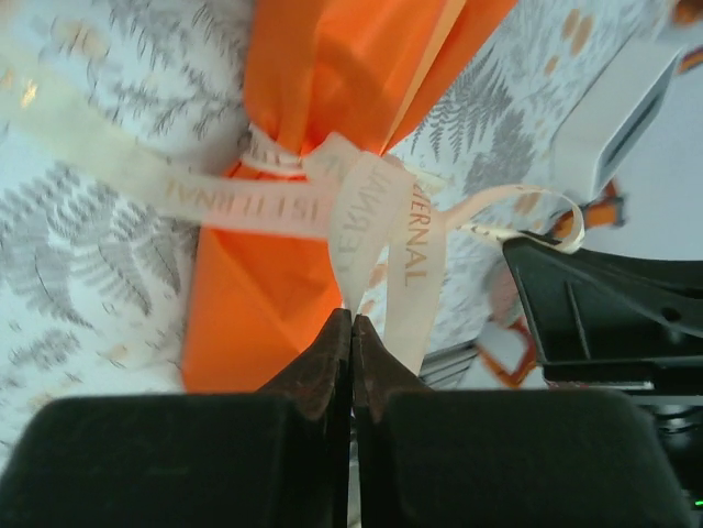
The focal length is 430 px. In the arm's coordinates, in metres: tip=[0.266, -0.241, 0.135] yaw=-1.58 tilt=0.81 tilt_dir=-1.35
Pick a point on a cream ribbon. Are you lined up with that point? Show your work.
Cream ribbon: at (393, 211)
Going straight down, the gripper lands at: (218, 222)
Error right in the image ≈ 0.042 m
Error up in the image ≈ 0.016 m
Image right, in the arm's axes = (cos(yaw), sin(yaw)) = (cos(-1.58), sin(-1.58)) = (-0.009, -1.000)
Image up, in the arm's axes = (-sin(yaw), cos(yaw)) = (1.000, -0.009)
Move = error right × image right + error up × image up = 0.042 × (-0.009, -1.000) + 0.016 × (1.000, -0.009) = (0.016, -0.042) m
Goal = tip + move = (0.266, -0.241) + (0.016, -0.042) = (0.282, -0.283) m
Distance to move = √(0.016² + (-0.042)²) = 0.045 m
Lined up (within 0.02 m)? 0.045 ≥ 0.02, so no
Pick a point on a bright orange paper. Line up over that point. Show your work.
Bright orange paper: at (335, 65)
Going straight down, the gripper lands at: (218, 222)
Error right in the image ≈ 0.060 m
Error up in the image ≈ 0.058 m
Image right, in the arm's axes = (cos(yaw), sin(yaw)) = (cos(-1.58), sin(-1.58)) = (-0.009, -1.000)
Image up, in the arm's axes = (-sin(yaw), cos(yaw)) = (1.000, -0.009)
Move = error right × image right + error up × image up = 0.060 × (-0.009, -1.000) + 0.058 × (1.000, -0.009) = (0.057, -0.061) m
Goal = tip + move = (0.266, -0.241) + (0.057, -0.061) = (0.323, -0.302) m
Distance to move = √(0.057² + (-0.061)²) = 0.083 m
Lined up before the move (within 0.02 m)? 0.083 ≥ 0.02, so no
